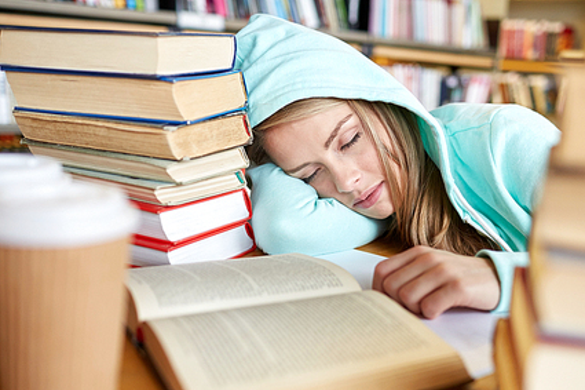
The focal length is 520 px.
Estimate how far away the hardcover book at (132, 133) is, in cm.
67.3
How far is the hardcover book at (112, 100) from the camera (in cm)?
65.0
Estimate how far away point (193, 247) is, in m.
0.724
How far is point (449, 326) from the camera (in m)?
0.541
